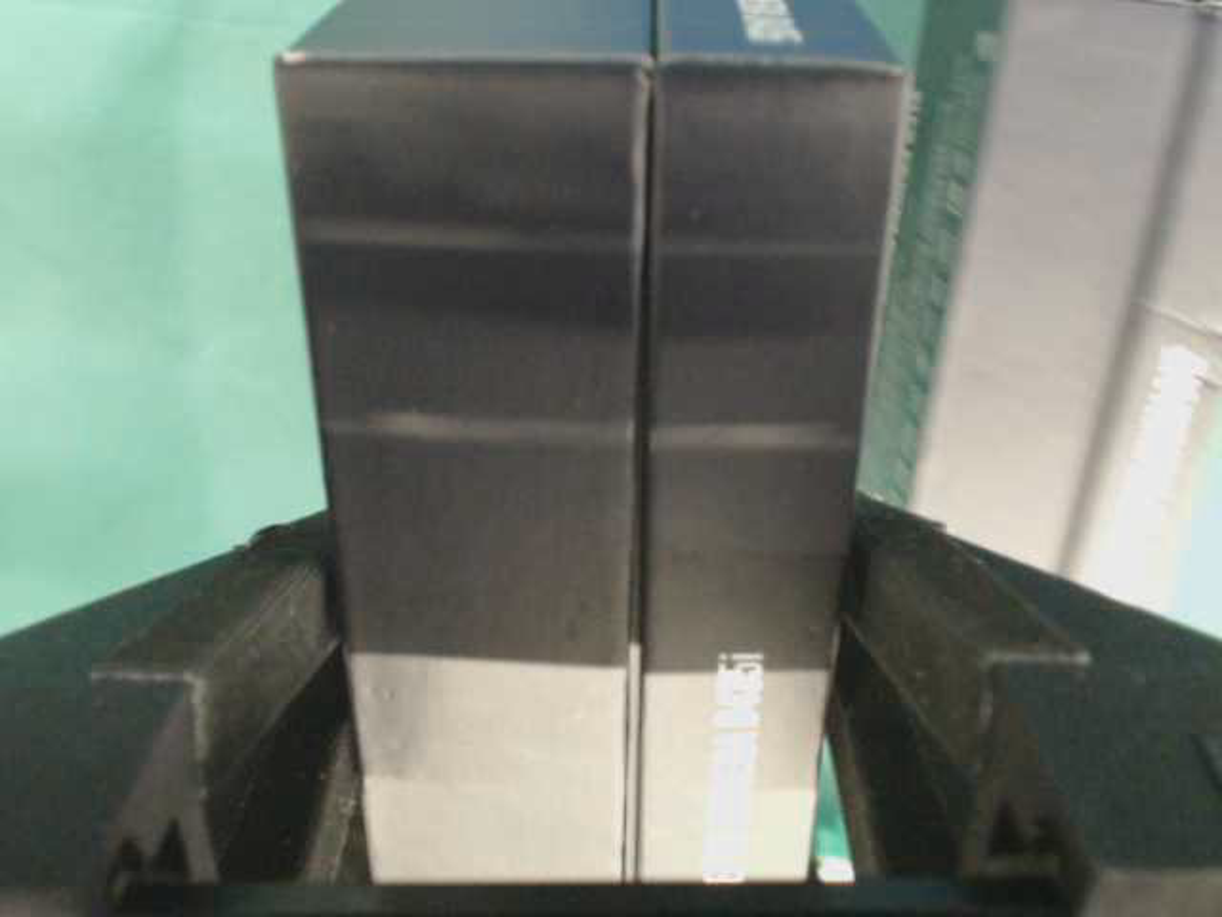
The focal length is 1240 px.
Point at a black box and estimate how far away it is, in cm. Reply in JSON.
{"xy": [464, 134], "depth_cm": 9.6}
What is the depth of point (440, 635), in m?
0.124
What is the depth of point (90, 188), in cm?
32.6
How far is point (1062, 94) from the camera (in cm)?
21.0
